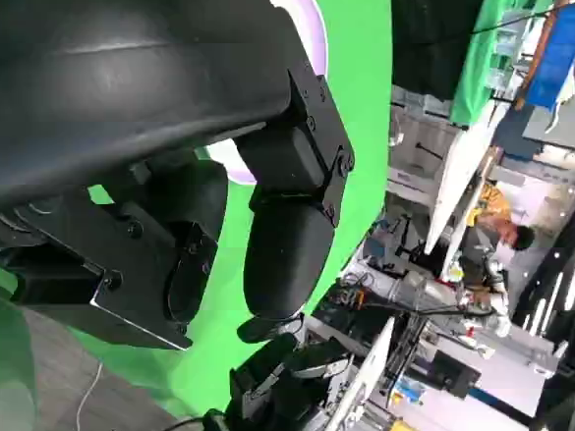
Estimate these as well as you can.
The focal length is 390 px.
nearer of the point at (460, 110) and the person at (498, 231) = the point at (460, 110)
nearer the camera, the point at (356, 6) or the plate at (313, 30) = the plate at (313, 30)
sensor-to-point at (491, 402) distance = 283 centimetres
